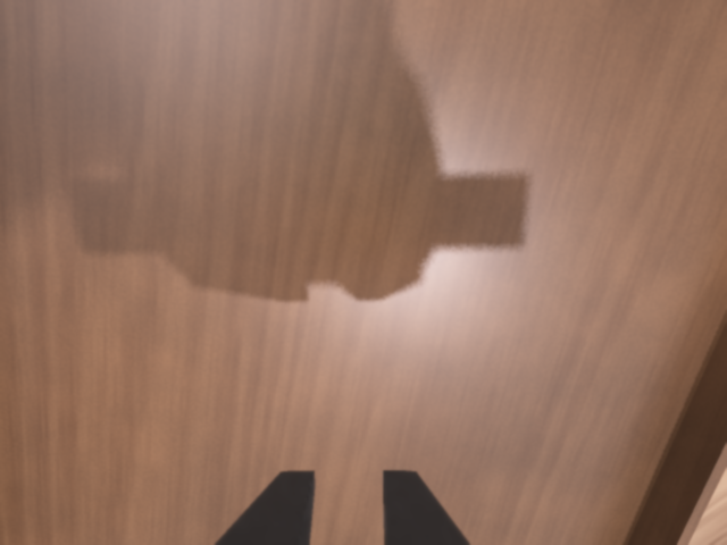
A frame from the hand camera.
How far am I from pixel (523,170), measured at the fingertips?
8.6 cm.

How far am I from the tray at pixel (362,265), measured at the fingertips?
6.0 cm.

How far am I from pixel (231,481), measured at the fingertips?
8.3 cm.

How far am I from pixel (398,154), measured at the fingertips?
7.8 cm.

